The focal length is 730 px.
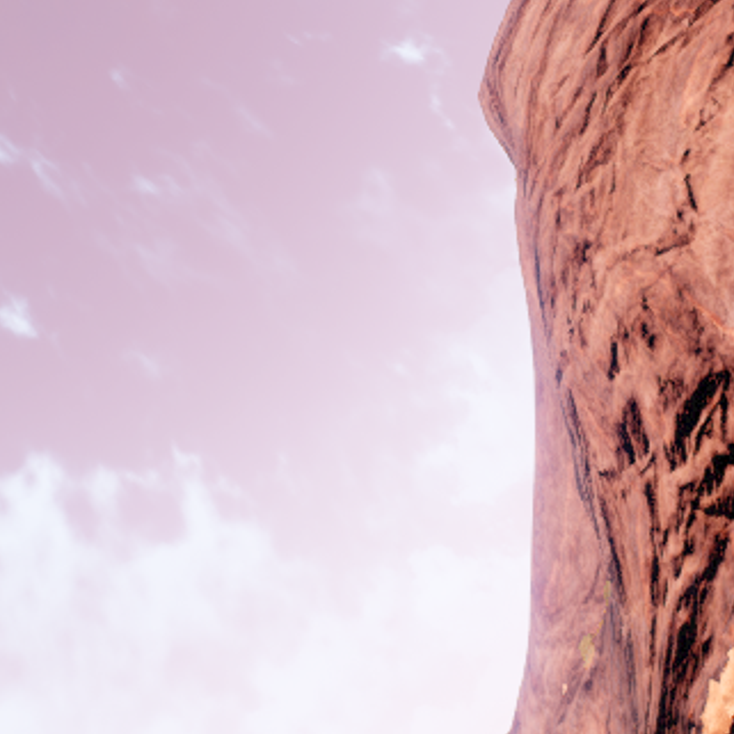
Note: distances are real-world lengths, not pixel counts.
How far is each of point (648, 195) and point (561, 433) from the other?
15.0 meters

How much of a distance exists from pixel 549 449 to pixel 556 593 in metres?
3.57

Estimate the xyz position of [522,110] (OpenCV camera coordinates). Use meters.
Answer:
(1.89, -3.03, 8.13)

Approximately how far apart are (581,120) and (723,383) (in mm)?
3074

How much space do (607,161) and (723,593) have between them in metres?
3.16

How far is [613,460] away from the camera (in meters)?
5.59

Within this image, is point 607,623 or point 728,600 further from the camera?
point 607,623

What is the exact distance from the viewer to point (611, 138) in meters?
5.39

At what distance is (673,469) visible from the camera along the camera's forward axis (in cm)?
461

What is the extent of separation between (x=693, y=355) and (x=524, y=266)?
1444 cm

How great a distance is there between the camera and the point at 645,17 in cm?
526

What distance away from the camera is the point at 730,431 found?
3.92 metres

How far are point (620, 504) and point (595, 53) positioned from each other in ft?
12.5

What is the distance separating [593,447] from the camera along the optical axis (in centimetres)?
601

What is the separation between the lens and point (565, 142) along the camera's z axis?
6.41 metres

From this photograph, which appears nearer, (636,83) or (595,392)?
(636,83)

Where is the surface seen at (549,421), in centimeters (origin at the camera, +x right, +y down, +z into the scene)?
(502, 127, 1977)

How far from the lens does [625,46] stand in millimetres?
5498

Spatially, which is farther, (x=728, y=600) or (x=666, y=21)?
(x=666, y=21)

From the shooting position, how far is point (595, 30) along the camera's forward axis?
6254mm

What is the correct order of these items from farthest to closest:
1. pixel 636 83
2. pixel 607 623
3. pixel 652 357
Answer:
pixel 607 623 → pixel 636 83 → pixel 652 357

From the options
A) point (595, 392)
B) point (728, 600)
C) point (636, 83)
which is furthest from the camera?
point (595, 392)

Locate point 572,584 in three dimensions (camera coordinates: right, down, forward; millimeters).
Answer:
(5275, 5156, 19171)
